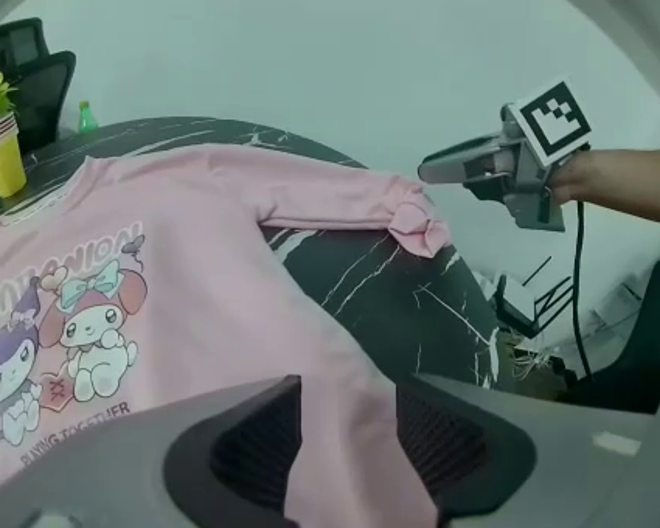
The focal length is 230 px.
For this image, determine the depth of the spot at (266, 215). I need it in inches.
9.1

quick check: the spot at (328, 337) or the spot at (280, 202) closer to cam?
spot at (328, 337)

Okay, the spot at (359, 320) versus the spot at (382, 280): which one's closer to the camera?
spot at (359, 320)

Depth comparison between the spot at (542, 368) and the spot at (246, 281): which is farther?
spot at (542, 368)

